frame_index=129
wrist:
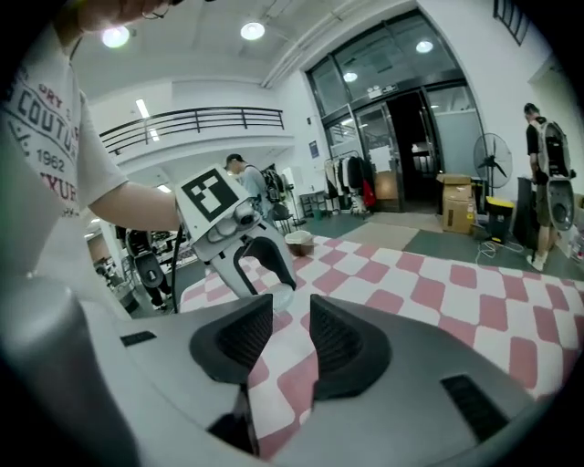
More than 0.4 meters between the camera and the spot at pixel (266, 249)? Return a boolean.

False

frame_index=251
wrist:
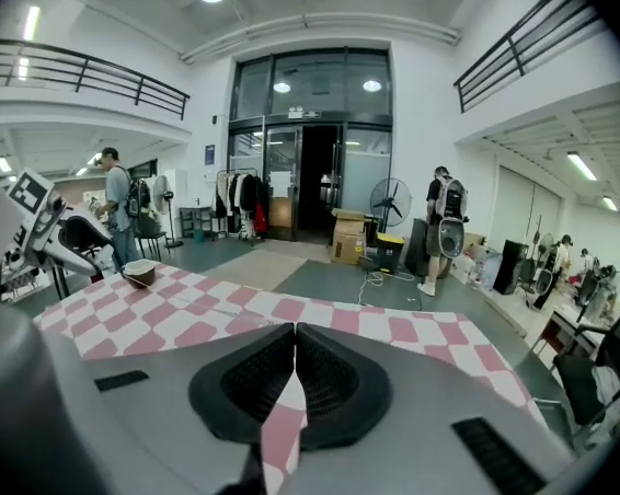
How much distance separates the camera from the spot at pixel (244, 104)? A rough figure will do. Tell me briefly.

Around 3.0 meters.

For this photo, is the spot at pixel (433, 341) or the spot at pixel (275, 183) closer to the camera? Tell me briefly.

Should be the spot at pixel (433, 341).

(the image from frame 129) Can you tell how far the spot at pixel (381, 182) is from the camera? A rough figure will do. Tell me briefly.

Close to 2.8 meters.

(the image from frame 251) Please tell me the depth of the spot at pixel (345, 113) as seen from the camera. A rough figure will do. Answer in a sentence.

That's 2.7 meters.

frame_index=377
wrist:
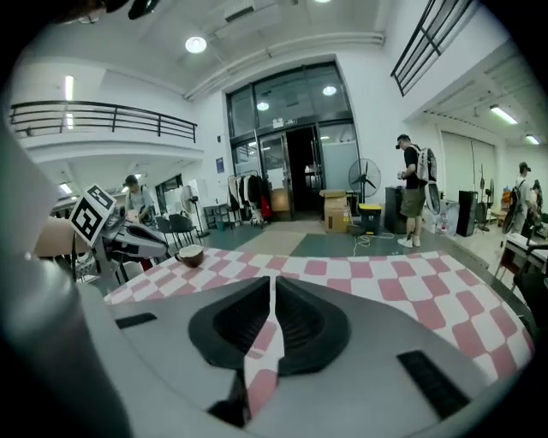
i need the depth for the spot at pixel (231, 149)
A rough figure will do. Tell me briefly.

Looks like 3.7 meters.

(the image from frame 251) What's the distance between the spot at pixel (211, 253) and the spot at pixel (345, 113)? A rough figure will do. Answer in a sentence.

It comes to 3.7 meters.

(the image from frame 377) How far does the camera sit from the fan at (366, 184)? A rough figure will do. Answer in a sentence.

The fan at (366, 184) sits about 2.4 meters away.

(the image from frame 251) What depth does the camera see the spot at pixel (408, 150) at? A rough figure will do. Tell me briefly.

Looks like 2.5 meters.

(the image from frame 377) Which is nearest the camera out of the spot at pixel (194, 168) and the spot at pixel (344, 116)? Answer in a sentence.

The spot at pixel (344, 116) is closest.

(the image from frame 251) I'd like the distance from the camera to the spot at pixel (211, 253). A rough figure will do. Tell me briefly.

Looks like 2.7 meters.

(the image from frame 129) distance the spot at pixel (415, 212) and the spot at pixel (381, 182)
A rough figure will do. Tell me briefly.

roughly 1.0 meters

